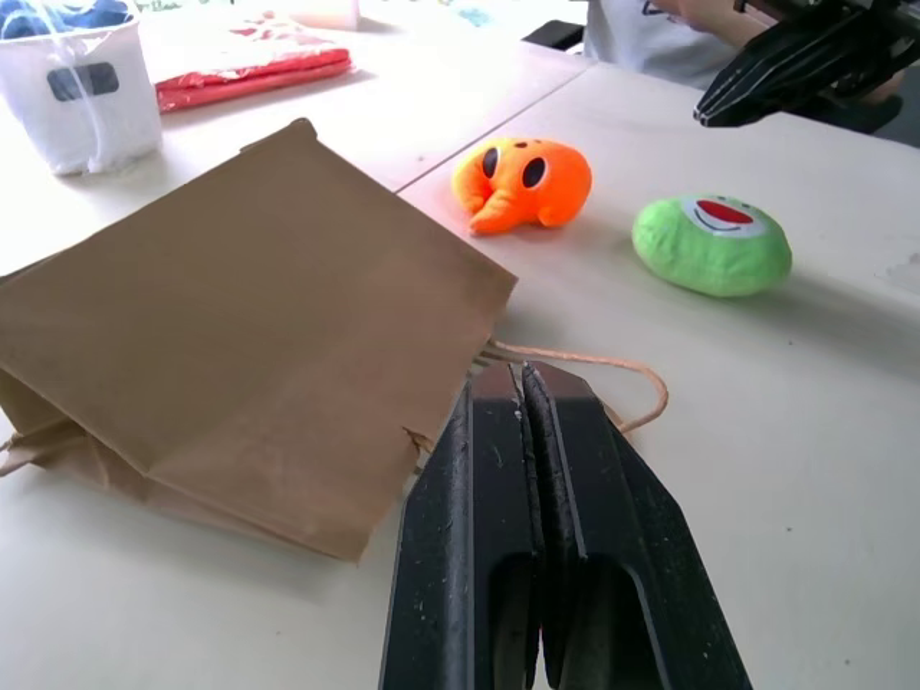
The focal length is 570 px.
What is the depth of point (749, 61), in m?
0.239
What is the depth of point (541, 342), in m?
0.323
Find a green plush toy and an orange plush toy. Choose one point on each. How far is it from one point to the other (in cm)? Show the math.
Green plush toy: pixel (713, 245), depth ~ 34.5 cm
Orange plush toy: pixel (512, 183), depth ~ 38.4 cm
Offset across the image ~ 12.9 cm
Depth offset = 38.4 - 34.5 = 3.9 cm
Distance = sqrt(offset across the image**2 + depth offset**2) = sqrt(12.9**2 + 3.9**2) = 13.5 cm
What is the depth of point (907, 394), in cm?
31.8
